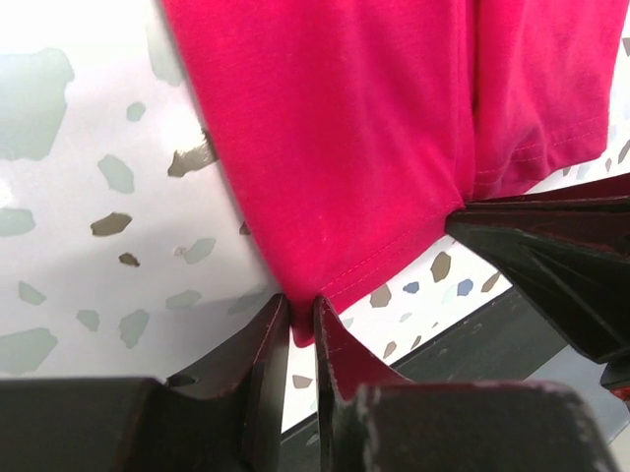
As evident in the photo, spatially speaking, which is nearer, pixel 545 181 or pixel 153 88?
pixel 153 88

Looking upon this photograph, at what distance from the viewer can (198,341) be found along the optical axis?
0.138 metres

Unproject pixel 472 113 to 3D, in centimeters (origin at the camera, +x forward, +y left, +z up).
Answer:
(15.7, -6.2, 5.2)

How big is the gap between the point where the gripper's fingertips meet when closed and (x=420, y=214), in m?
0.063

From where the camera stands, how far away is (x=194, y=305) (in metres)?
0.132

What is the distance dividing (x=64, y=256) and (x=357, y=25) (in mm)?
108

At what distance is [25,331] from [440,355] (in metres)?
0.206

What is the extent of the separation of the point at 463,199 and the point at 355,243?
0.191ft

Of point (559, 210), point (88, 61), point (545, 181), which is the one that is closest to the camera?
point (88, 61)

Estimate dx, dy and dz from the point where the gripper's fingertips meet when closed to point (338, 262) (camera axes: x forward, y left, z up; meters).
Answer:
(0.001, -0.015, 0.016)

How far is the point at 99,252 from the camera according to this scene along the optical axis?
10.8 cm

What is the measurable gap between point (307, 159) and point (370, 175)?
0.088 ft

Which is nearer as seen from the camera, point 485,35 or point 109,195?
point 109,195

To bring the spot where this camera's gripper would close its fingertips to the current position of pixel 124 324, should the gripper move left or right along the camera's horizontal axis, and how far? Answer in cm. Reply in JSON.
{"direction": "left", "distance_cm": 5.4}

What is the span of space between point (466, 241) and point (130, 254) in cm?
13.5

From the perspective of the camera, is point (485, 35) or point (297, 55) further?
point (485, 35)

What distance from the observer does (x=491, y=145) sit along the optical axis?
0.162 metres

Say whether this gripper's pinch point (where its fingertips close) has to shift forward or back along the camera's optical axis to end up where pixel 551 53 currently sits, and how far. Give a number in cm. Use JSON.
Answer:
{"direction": "forward", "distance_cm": 2.3}

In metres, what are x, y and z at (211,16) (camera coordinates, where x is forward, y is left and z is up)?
(0.097, 0.028, 0.057)

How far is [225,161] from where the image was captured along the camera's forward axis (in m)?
0.114

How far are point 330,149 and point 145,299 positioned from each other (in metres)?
0.077

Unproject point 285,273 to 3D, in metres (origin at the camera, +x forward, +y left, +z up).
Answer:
(0.139, 0.013, -0.012)

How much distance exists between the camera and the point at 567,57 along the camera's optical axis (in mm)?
178

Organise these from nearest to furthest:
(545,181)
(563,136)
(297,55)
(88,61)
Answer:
(88,61) → (297,55) → (563,136) → (545,181)

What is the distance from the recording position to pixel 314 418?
0.635 feet

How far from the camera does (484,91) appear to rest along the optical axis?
6.01 inches

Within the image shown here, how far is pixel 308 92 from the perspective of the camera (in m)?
0.119
